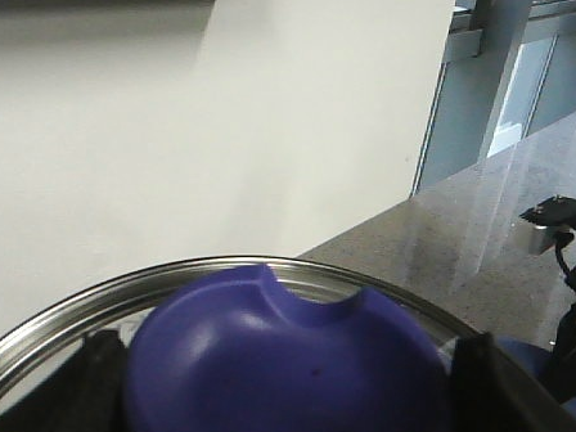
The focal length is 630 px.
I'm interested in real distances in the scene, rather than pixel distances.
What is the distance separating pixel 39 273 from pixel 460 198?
594 millimetres

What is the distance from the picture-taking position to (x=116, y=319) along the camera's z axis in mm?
200

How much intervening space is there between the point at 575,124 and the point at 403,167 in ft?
1.942

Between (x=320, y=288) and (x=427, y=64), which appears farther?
(x=427, y=64)

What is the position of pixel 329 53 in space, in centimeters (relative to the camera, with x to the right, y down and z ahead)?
(4.0, -15.5, 60.0)

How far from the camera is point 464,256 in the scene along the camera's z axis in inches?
28.72

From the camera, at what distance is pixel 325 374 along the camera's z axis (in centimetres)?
13.0

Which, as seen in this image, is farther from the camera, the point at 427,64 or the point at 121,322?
the point at 427,64

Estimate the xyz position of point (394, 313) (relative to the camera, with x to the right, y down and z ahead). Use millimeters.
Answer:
(23, 21, 137)

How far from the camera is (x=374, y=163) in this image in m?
0.759

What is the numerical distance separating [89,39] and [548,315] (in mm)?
512

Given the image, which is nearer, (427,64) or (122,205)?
(122,205)

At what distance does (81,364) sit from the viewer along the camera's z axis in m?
0.095

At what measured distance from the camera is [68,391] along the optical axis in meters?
0.087

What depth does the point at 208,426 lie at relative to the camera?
0.118 meters

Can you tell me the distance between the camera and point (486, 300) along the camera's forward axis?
0.662m

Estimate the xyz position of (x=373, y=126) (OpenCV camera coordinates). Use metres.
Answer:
(0.098, -0.102, 0.719)

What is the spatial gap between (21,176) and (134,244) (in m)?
0.121

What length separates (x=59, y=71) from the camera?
39.0 cm

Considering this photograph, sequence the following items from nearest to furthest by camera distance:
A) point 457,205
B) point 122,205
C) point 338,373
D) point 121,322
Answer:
point 338,373 → point 121,322 → point 122,205 → point 457,205

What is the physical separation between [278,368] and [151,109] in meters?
0.358

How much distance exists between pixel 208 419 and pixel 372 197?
2.240 feet

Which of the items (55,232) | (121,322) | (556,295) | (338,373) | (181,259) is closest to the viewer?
(338,373)
